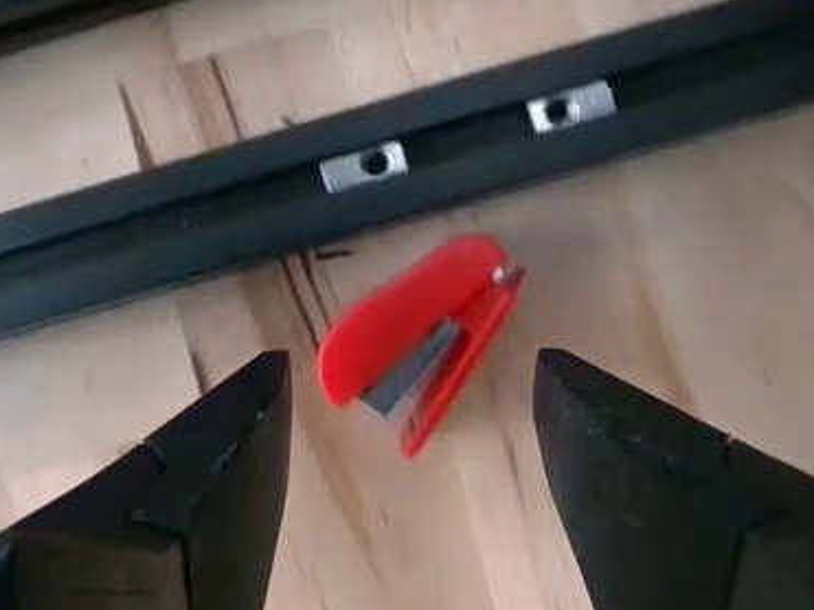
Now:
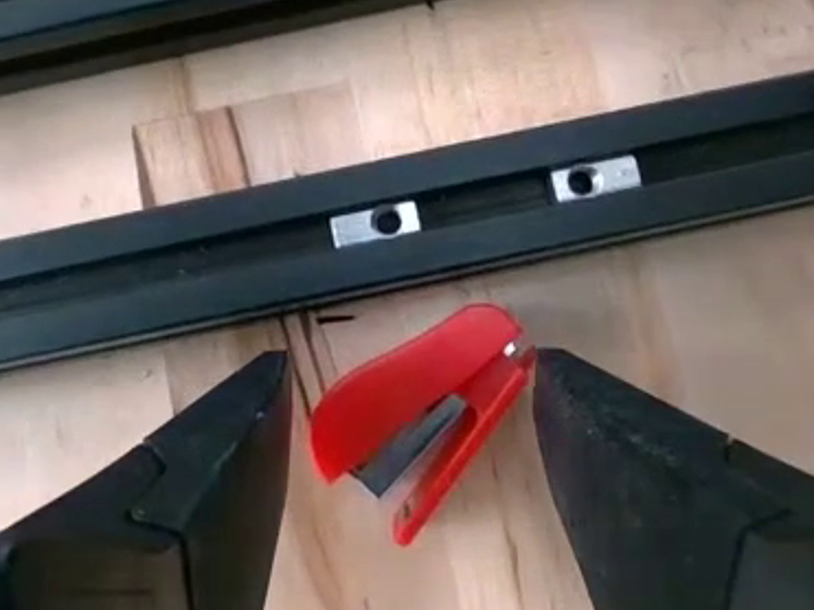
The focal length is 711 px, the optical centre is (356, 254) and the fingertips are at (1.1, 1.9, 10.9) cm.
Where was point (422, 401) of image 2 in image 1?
[419, 330]
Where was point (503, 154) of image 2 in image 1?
[481, 90]
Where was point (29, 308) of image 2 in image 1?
[44, 270]
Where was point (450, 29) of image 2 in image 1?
out of view
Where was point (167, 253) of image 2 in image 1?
[168, 208]
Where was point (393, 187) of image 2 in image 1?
[378, 131]
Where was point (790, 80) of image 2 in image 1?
out of view
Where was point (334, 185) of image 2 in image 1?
[320, 133]
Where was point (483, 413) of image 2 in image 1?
[477, 335]
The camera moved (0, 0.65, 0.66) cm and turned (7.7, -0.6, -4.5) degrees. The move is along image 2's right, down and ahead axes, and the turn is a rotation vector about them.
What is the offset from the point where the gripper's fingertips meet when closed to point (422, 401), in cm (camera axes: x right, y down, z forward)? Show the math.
In image 1: (419, 330)
Lens distortion: small
Corrected for the turn = (419, 330) rotated by (-7.7, 0.6, 4.5) degrees = (418, 434)
Parallax in y = 434 − 401 = 33 px
Pixels from centre = 434 − 254 = 180 px
Depth = (focal length × move down − pixels from centre × move ahead) ÷ parallax = (711 × 0.65 − 180 × 0.66) ÷ 33 = (462.15 − 118.8) ÷ 33 = 343.35 ÷ 33 = 10.4 cm
Right of the camera = (x − centre x) × depth ÷ focal length = (422 − 356) × 10.4 ÷ 711 = 1.0 cm
Down from the camera = (y − centre y) × depth ÷ focal length = (401 − 254) × 10.4 ÷ 711 = 2.2 cm
Offset = (right, down, depth) − fingertips = (1.0, 2.2, 10.4) − (1.1, 1.9, 10.9) = (-0.1, 0.3, -0.5) cm
Would closing now pinch that exact spot? yes
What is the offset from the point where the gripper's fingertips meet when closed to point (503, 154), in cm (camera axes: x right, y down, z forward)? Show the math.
In image 1: (481, 90)
Lens distortion: small
Corrected for the turn = (481, 90) rotated by (-7.7, 0.6, 4.5) degrees = (495, 198)
Parallax in y = 198 − 154 = 44 px
Pixels from centre = 198 − 254 = -56 px
Depth = (focal length × move down − pixels from centre × move ahead) ÷ parallax = (711 × 0.65 − (-56) × 0.66) ÷ 44 = (462.15 − (-36.96)) ÷ 44 = 499.11 ÷ 44 = 11.3 cm
Right of the camera = (x − centre x) × depth ÷ focal length = (503 − 356) × 11.3 ÷ 711 = 2.3 cm
Down from the camera = (y − centre y) × depth ÷ focal length = (154 − 254) × 11.3 ÷ 711 = -1.6 cm
Offset = (right, down, depth) − fingertips = (2.3, -1.6, 11.3) − (1.1, 1.9, 10.9) = (1.2, -3.5, 0.4) cm
Would closing now pinch that exact spot? no
